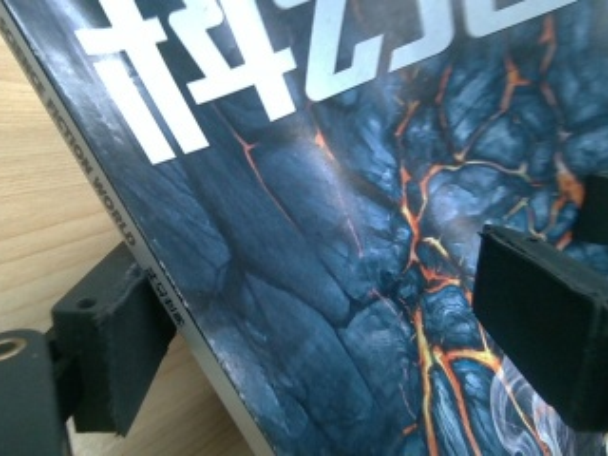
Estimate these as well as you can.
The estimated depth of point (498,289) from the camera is 3.2 inches.
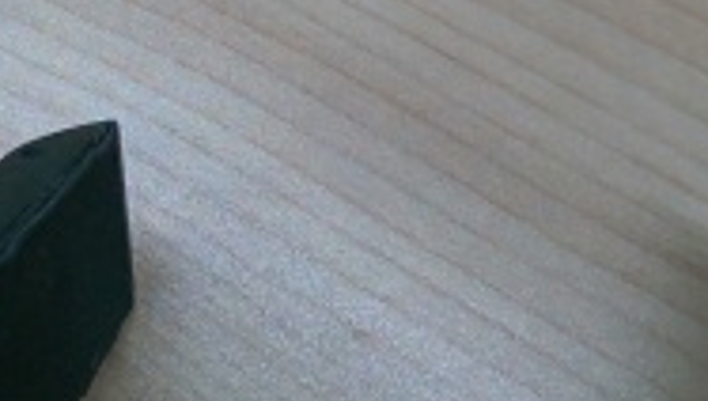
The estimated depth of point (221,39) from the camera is 4.9 inches.
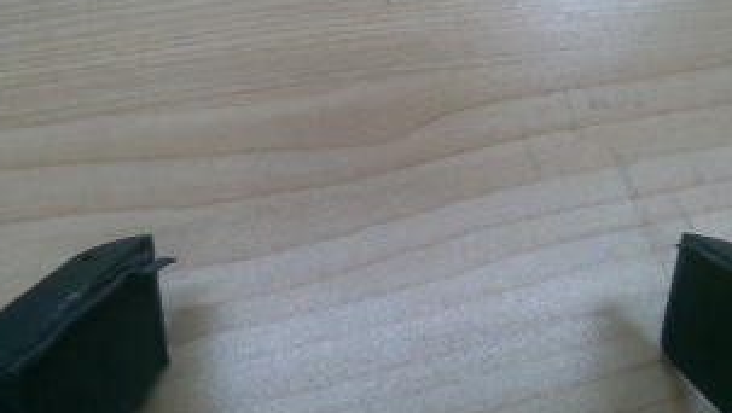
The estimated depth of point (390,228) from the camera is 4.4 inches.
